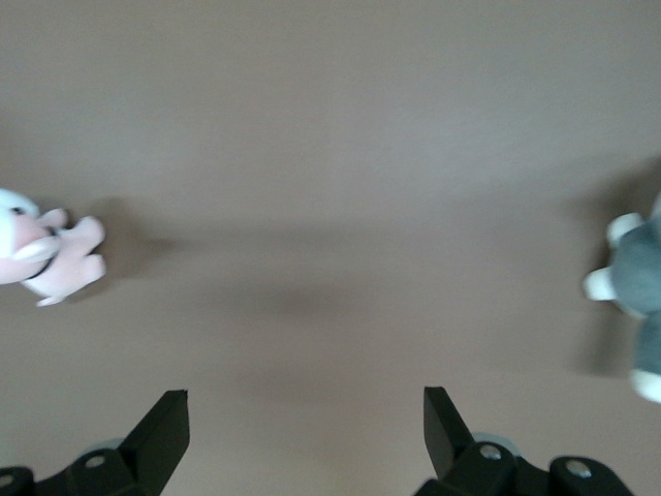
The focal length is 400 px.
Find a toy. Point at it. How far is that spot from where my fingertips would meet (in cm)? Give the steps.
Where the fingertips would meet: pixel (306, 395), depth ≈ 16.4 cm
Toy: pixel (44, 255), depth ≈ 46.8 cm
Forward = object depth - fingertip depth = 46.8 - 16.4 = 30.4 cm
Right of the fingertips ≈ -33.0 cm
Down from the fingertips ≈ -5.3 cm
Distance = √(forward² + right² + down²) = √(30.4² + (-33.0)² + (-5.3)²) = 45.2 cm
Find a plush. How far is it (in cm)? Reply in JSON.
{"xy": [630, 283], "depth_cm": 44.9}
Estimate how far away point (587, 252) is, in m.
0.506
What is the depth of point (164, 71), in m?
0.536
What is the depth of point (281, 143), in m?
0.532
